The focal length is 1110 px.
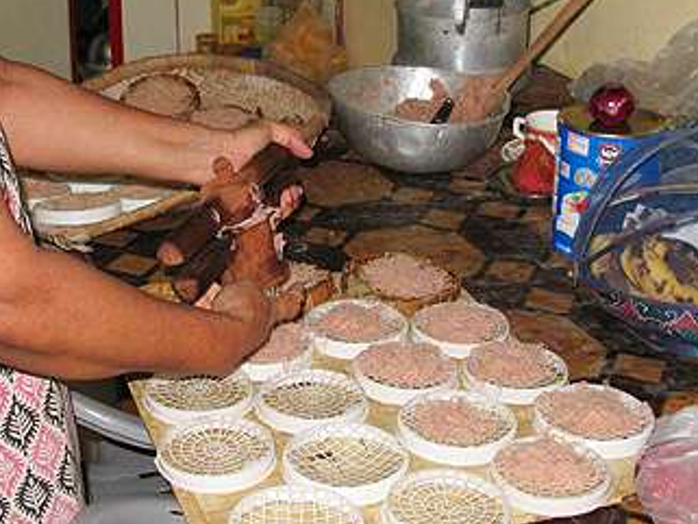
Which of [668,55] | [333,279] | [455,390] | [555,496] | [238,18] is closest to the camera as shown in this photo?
[555,496]

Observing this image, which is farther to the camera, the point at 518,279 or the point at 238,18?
the point at 238,18

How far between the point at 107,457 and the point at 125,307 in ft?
3.00

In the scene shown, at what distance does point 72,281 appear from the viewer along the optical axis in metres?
0.97

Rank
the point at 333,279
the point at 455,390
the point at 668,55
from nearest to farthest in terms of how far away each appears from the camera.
the point at 455,390
the point at 333,279
the point at 668,55

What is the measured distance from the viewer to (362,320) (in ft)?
4.95

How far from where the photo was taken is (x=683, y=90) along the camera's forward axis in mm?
2059

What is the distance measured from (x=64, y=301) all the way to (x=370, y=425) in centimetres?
46

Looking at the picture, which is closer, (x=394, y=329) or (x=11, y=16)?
(x=394, y=329)

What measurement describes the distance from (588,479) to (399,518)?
0.21 metres

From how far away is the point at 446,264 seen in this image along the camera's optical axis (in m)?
1.71

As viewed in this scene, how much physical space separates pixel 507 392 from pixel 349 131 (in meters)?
0.77

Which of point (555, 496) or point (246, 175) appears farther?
point (246, 175)

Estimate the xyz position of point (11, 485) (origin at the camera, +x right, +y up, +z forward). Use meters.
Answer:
(-0.37, -0.24, 1.20)

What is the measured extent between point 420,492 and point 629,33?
1.44 meters

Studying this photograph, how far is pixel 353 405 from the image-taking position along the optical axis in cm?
133

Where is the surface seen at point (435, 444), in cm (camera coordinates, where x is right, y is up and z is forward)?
(9, -20, 123)

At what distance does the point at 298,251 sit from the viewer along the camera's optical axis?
1.74m

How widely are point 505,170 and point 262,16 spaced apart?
1.86 m

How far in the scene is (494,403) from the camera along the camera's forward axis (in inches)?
52.3

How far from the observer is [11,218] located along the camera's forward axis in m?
0.92

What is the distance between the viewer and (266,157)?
57.3 inches

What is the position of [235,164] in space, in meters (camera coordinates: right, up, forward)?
(-0.16, 0.14, 1.60)
